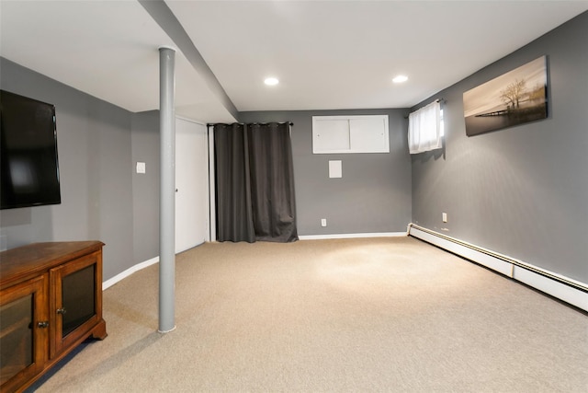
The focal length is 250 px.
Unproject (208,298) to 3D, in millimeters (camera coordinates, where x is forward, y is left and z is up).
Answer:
(2254, 784, -930)

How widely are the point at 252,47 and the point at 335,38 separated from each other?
0.76 meters

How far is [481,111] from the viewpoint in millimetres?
2932

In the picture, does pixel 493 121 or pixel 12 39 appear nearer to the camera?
pixel 12 39

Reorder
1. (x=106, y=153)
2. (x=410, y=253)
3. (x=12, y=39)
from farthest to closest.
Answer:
(x=410, y=253) > (x=106, y=153) > (x=12, y=39)

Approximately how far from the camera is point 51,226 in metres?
2.00

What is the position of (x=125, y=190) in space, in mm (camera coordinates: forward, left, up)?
(2852, 1946, 64)

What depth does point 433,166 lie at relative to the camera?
3.92 metres

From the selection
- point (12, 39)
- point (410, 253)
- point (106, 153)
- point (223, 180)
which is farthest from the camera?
point (223, 180)

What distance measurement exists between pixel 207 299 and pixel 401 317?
165cm

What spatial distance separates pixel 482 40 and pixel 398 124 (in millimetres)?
2296

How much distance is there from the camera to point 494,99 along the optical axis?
2.73 metres

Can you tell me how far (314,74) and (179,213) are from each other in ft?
9.04

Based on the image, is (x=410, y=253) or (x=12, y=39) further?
(x=410, y=253)

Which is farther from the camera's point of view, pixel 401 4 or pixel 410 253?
pixel 410 253

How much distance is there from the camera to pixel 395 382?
129 centimetres

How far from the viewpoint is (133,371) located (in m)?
1.39

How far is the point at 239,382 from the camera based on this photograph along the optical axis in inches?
51.4

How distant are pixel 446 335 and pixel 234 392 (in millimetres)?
1383

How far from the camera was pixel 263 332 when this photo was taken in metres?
1.73

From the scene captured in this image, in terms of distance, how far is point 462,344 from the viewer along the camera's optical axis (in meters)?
1.56

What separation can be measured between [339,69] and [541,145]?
6.89 ft

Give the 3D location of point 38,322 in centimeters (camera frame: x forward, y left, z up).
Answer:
(125, 129, -64)
